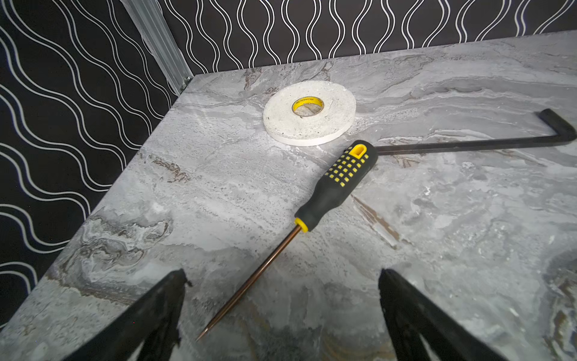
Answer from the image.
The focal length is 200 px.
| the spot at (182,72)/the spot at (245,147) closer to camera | the spot at (245,147) |
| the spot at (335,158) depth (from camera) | 21.1 cm |
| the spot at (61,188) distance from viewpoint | 24.7 cm |
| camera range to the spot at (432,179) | 17.8 cm |
